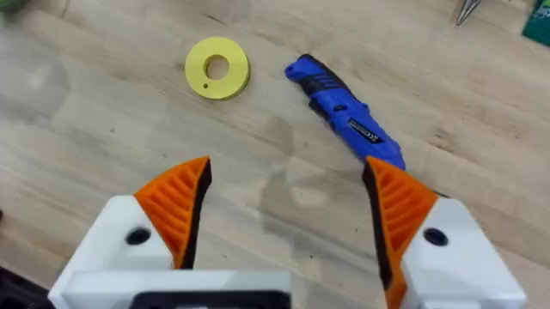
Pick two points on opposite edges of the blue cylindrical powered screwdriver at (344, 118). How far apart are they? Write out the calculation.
Actual span ≈ 5.3 cm
Edges: (332, 130), (362, 102)
Span in the image = √((362 − 332)² + (130 − 102)²) = 41 px
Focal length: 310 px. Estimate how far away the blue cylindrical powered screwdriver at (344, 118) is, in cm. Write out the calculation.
Depth = focal length × actual span / span in the image = 310 × 5.3 / 41 = 40.1 cm
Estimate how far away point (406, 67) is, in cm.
44.7
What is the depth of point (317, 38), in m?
0.454
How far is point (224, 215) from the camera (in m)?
0.441
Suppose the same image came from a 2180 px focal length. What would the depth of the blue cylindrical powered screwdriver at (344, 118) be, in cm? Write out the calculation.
Depth = focal length × actual span / span in the image = 2180 × 5.3 / 41 = 281.8 cm
